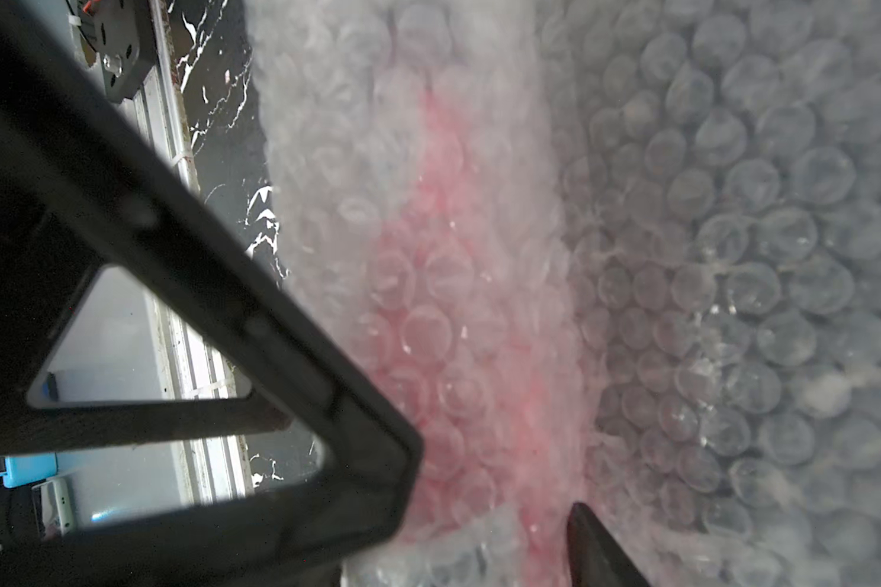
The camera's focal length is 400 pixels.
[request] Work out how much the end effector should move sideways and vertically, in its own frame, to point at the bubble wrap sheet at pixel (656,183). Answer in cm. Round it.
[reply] 5 right, then 7 up
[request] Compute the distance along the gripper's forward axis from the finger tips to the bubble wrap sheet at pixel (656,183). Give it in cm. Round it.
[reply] 4
